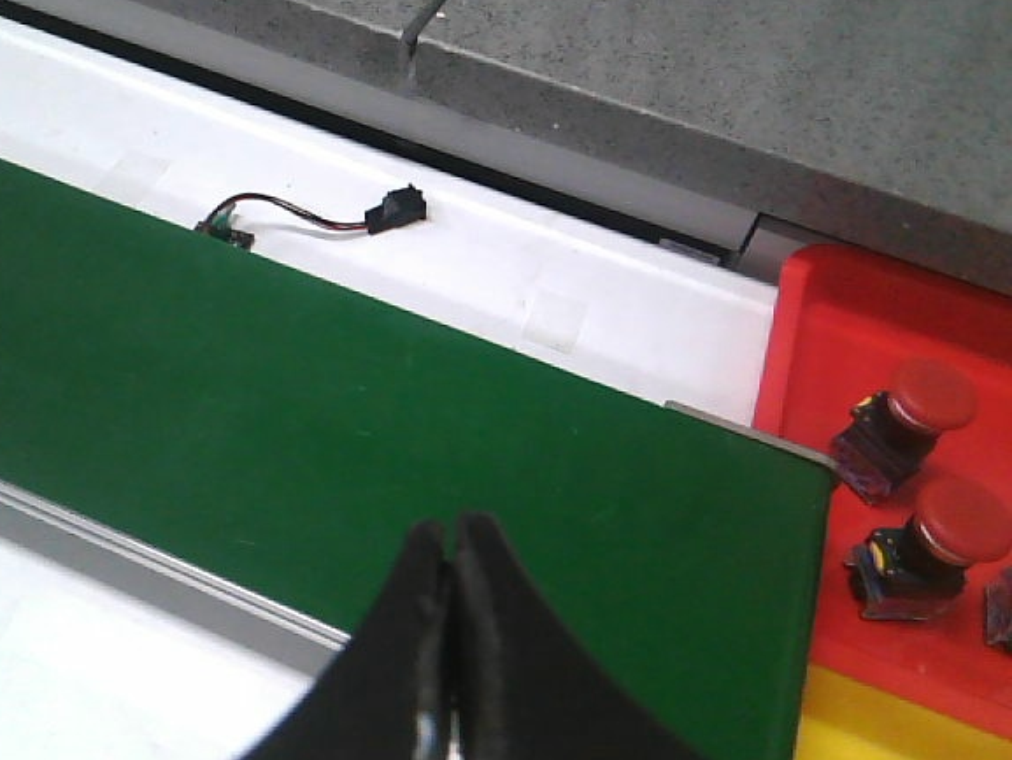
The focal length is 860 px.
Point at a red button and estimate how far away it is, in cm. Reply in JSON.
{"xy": [963, 520], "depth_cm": 35.3}
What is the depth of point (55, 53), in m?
0.606
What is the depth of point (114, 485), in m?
0.340
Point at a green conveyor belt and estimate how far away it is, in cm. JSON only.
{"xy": [234, 409], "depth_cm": 36.7}
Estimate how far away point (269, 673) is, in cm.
37.1
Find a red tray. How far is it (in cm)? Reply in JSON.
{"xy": [858, 309], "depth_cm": 51.4}
